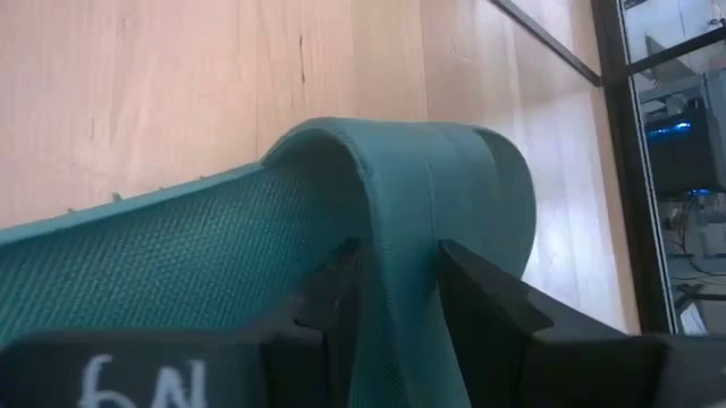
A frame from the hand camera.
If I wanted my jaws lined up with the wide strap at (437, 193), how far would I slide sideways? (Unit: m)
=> 0.011 m to the right
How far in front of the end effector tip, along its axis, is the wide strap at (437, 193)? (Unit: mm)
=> 6 mm
